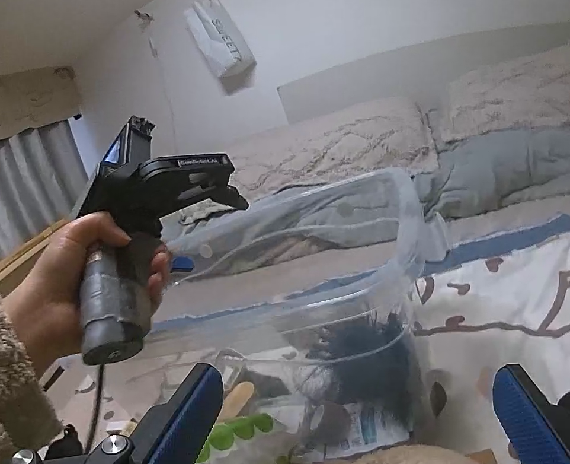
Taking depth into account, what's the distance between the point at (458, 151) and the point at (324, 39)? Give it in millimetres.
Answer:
658
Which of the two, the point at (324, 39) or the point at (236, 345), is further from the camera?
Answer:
point at (324, 39)
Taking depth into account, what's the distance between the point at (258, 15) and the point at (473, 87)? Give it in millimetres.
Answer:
763
